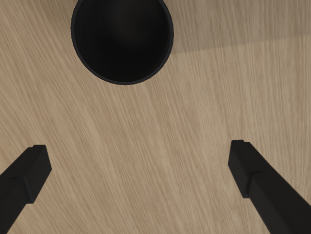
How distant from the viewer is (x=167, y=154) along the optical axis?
15.28 inches

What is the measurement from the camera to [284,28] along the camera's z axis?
30.5cm

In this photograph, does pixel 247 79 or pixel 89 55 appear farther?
pixel 247 79

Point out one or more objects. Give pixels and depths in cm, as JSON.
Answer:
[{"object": "mug", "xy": [122, 33], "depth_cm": 30.1}]

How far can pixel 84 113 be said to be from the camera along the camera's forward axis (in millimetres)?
354

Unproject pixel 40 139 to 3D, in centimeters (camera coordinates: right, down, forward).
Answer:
(-17.8, 3.5, 37.3)

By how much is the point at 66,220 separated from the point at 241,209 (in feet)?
1.057

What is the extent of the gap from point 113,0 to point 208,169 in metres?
0.287

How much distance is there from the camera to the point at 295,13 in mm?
297

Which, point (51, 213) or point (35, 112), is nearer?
point (35, 112)

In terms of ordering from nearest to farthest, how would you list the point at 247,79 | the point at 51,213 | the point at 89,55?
the point at 89,55 < the point at 247,79 < the point at 51,213

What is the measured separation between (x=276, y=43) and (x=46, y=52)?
29.9cm

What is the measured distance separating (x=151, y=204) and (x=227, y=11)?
0.330 m

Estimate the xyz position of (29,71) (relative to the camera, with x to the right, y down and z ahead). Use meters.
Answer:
(-0.170, -0.062, 0.325)

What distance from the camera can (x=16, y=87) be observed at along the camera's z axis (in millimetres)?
335

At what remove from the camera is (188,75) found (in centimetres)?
33.1

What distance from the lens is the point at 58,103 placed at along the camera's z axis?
346 mm

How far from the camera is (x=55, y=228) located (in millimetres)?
461
